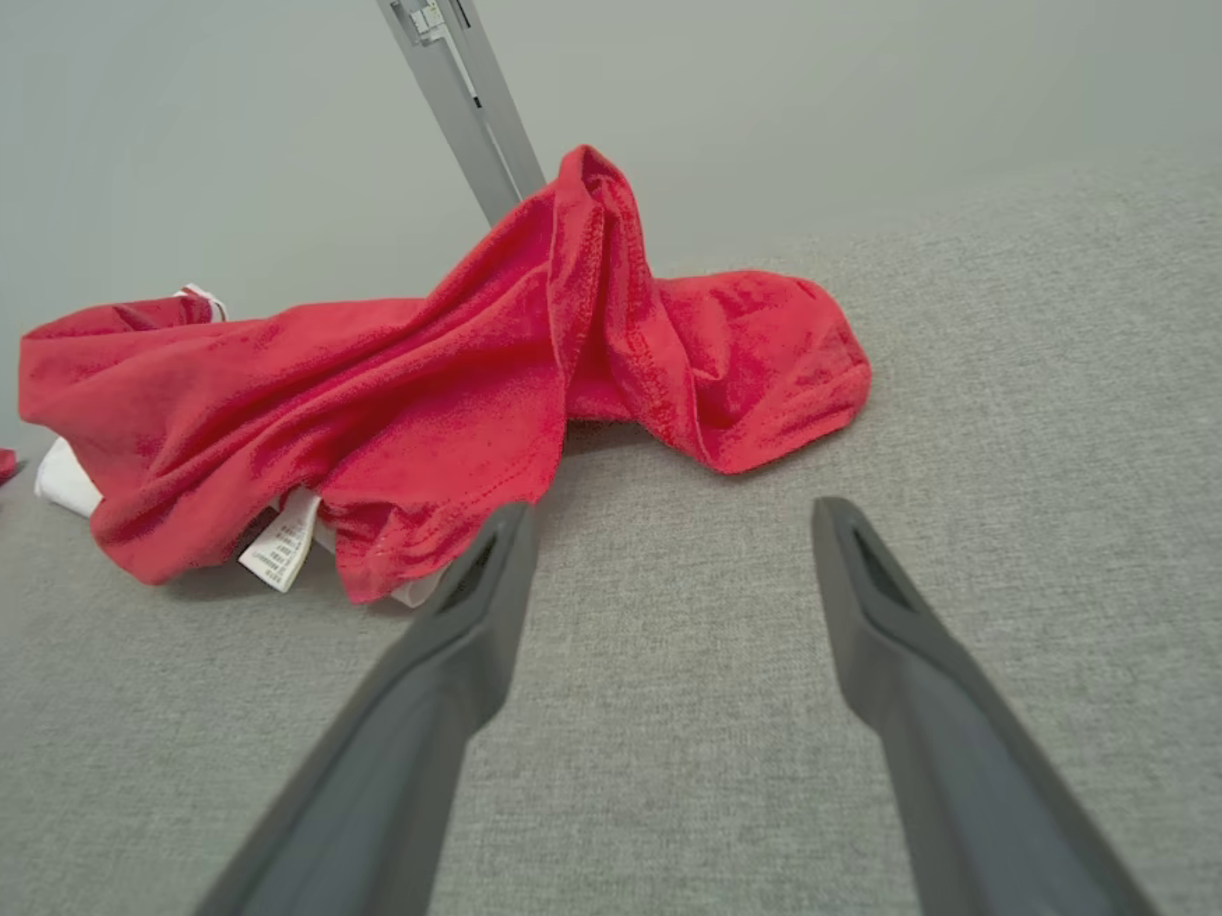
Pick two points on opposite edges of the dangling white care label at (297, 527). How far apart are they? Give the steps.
True span ≈ 3.3 cm
Endpoints: (261, 577), (320, 498)
Span in the image = √((320 − 261)² + (577 − 498)²) = 99 px
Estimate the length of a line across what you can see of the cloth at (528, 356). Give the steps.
True span ≈ 26.7 cm
Endpoints: (103, 495), (778, 275)
Span in the image = √((778 − 103)² + (495 − 275)²) = 710 px
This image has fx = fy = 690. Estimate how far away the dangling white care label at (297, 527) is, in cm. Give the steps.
Distance = focal length × true span ÷ span in the image = 690 × 3.3 ÷ 99 = 23.0 cm
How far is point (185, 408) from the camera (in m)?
0.233
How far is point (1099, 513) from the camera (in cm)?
17.7
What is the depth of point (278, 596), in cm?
25.3
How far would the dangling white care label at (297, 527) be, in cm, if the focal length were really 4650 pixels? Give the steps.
Distance = focal length × true span ÷ span in the image = 4650 × 3.3 ÷ 99 = 155.0 cm
